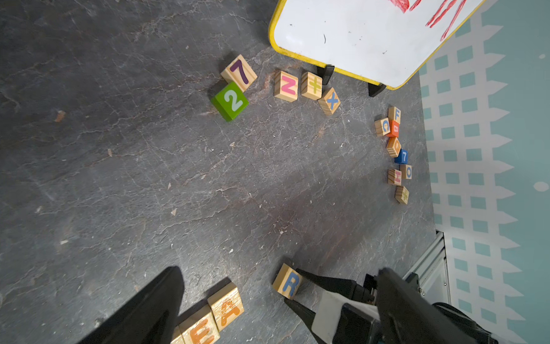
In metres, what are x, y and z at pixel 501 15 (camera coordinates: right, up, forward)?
(0.513, 0.331, 0.448)

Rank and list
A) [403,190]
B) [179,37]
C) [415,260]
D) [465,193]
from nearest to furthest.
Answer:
[179,37]
[403,190]
[415,260]
[465,193]

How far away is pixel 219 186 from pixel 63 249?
0.13m

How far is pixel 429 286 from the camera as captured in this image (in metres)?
0.56

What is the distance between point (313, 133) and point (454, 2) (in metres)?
0.28

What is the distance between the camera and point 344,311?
6.51 inches

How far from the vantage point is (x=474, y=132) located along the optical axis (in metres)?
0.53

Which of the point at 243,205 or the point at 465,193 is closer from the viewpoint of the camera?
the point at 243,205

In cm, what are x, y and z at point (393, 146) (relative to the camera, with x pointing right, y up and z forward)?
(25.0, 5.2, 43.7)

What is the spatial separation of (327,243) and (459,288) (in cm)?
59.1

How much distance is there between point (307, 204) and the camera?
31.1 centimetres

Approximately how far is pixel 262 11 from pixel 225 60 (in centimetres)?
9.1

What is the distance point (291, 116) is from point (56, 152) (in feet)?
0.79

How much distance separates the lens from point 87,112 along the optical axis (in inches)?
6.68

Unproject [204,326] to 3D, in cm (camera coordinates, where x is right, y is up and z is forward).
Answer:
(-6.9, -14.1, 21.2)

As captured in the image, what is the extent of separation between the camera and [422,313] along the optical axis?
0.07 meters

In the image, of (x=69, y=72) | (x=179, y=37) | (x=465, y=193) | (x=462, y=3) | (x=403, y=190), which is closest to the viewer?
(x=69, y=72)

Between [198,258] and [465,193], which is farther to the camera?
[465,193]

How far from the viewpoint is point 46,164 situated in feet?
0.52

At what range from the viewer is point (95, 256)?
17.5cm

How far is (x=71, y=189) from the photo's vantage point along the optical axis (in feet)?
0.54

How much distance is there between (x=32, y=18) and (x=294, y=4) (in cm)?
21.7
